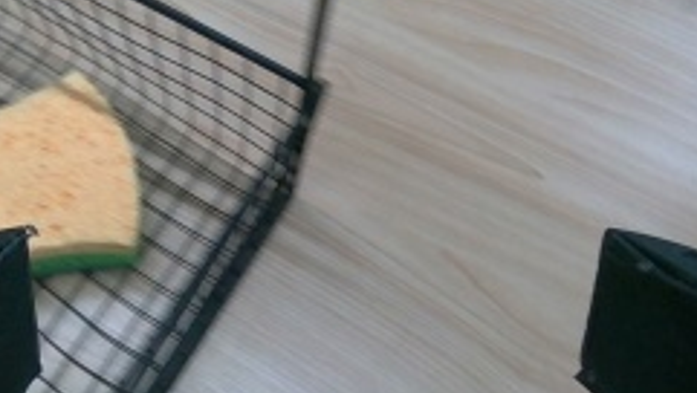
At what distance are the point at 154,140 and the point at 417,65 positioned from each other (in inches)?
5.10

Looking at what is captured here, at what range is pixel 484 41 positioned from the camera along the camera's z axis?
1.059ft

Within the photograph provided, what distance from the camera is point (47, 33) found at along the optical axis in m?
0.27

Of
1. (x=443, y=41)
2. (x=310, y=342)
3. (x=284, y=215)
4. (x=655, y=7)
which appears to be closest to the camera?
(x=310, y=342)

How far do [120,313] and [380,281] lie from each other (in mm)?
100

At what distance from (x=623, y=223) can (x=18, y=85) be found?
0.27 metres

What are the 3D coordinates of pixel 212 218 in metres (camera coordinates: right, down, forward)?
(-0.054, 0.009, 0.246)

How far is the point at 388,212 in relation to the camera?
26.5 centimetres

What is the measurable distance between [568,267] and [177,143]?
0.17 m

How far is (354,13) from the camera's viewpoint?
0.32 metres

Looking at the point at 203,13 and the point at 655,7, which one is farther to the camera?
the point at 655,7

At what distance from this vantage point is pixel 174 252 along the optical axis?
0.771 feet

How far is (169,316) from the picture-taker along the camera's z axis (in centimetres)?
22.3

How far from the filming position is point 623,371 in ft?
0.29

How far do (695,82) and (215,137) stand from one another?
0.24 meters

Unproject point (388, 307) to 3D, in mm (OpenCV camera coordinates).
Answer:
(15, 43, 244)

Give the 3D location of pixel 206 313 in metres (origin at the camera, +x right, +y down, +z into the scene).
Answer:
(-0.052, 0.043, 0.226)

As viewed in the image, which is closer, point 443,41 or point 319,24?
point 319,24

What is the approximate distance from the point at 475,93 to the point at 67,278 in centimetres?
19.9

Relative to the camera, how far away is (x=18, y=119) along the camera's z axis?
218mm

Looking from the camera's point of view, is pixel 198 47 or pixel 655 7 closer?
pixel 198 47

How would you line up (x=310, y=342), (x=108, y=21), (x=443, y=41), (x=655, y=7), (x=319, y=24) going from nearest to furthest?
(x=319, y=24), (x=310, y=342), (x=108, y=21), (x=443, y=41), (x=655, y=7)

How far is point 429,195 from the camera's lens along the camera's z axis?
27.3 cm
